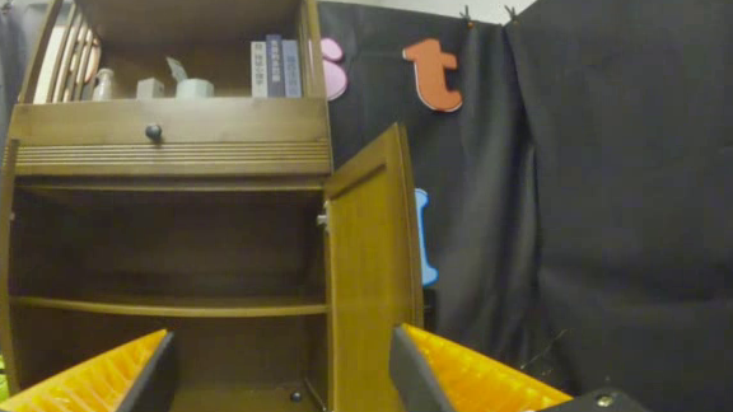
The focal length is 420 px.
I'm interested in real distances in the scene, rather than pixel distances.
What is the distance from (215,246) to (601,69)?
1164 mm

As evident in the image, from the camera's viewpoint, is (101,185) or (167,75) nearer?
(101,185)

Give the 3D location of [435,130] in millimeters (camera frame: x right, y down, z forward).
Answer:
(213, -250, 1190)

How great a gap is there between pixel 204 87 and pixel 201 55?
10.94 inches

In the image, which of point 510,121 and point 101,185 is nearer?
point 101,185

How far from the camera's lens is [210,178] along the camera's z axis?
0.572m

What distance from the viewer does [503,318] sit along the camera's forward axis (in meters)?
1.072

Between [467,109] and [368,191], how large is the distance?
2.855 ft

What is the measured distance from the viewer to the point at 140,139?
52.8 cm

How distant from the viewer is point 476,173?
1.171 metres

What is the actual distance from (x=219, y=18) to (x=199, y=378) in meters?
0.950

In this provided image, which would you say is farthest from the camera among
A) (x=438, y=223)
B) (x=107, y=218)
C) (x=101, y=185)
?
(x=438, y=223)

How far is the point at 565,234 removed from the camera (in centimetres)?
108.0

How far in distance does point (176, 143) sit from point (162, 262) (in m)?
0.333

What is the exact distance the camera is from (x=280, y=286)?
84.0 cm

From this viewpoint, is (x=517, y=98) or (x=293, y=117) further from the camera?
(x=517, y=98)

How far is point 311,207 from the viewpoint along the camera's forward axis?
30.36 inches

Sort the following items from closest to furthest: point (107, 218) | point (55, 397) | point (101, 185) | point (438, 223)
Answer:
point (55, 397) < point (101, 185) < point (107, 218) < point (438, 223)

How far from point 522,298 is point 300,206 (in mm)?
740

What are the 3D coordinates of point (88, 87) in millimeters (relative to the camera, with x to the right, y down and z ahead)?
(-654, -317, 764)

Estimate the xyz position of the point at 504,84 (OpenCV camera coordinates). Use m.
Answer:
(0.484, -0.443, 1.269)

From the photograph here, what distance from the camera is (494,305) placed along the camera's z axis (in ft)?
3.529

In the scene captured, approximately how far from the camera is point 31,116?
46.5cm
